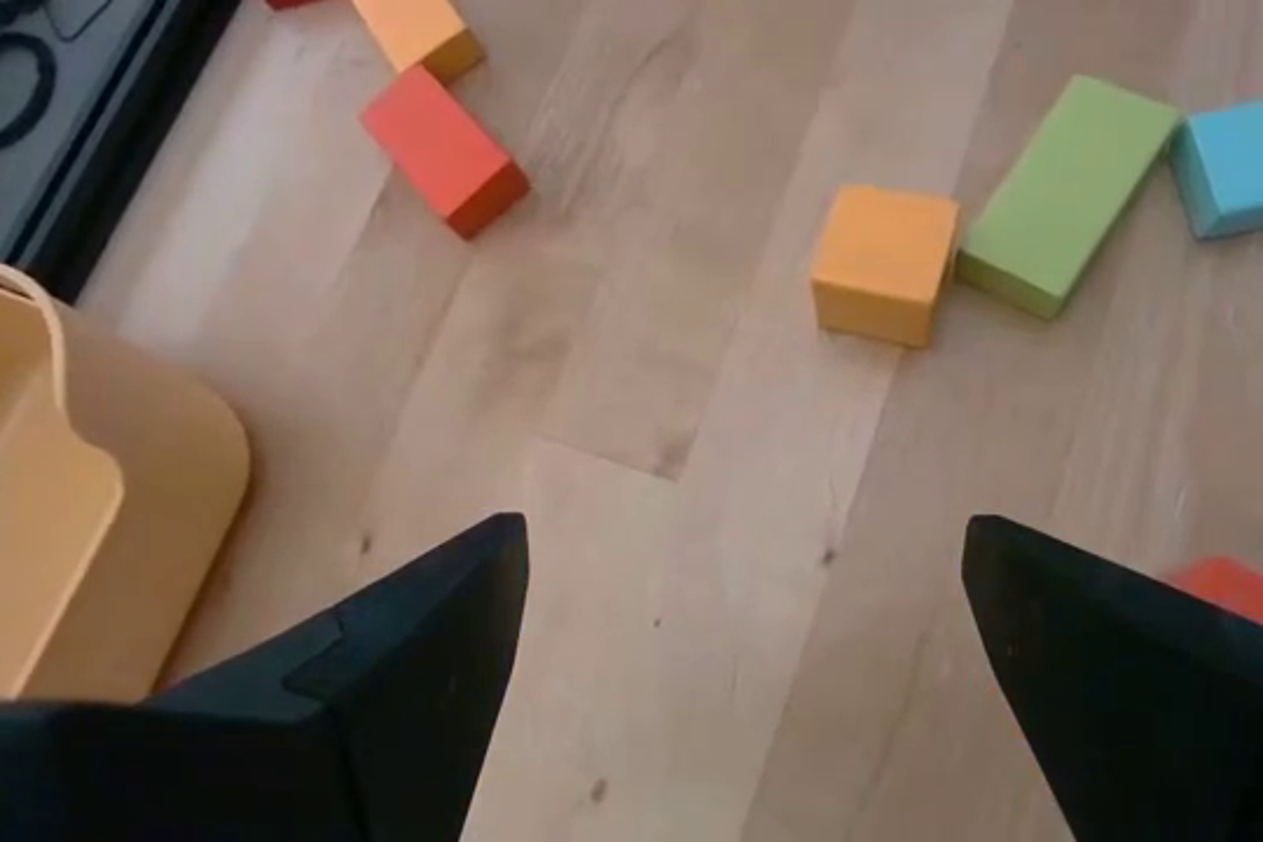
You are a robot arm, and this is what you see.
If the orange cube at [885, 265] were pushed to the right in the image, would it end up nearer the photo's centre? No.
Suppose the image is cut in two down the middle and only the right piece is saved. Is the orange cube at [885, 265] in the saved piece? Yes.
To keep the green bar in the shot while discarding one half, right or left, which half goes? Left.
